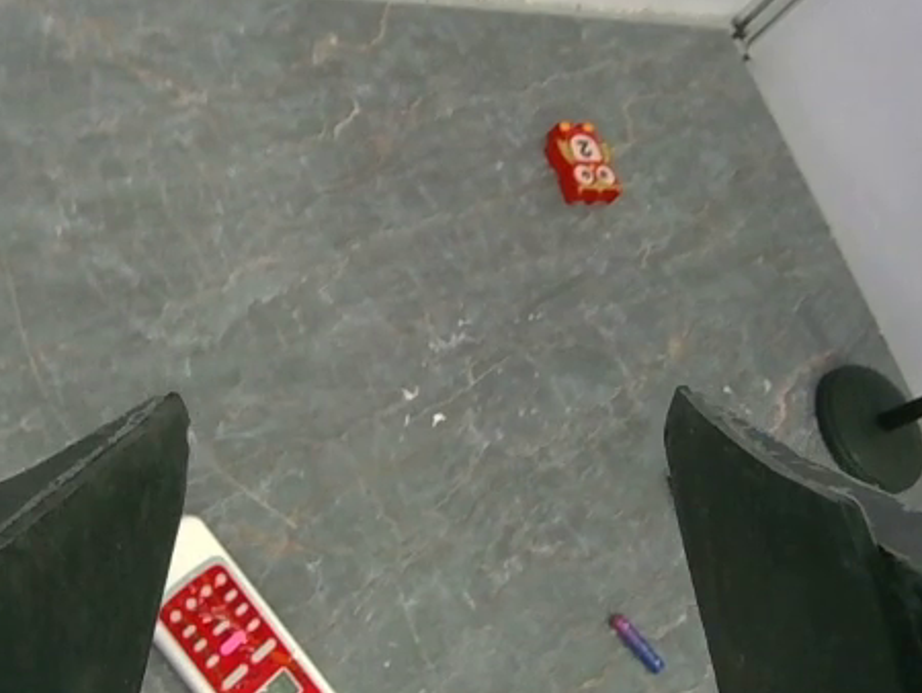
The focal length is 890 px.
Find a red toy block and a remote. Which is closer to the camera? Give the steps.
Red toy block: pixel (580, 156), depth ≈ 72.8 cm
Remote: pixel (230, 648), depth ≈ 44.8 cm
Depths: 44.8 < 72.8
Answer: remote
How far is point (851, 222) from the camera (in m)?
0.930
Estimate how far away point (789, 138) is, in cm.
97.8
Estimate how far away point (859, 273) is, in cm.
90.6
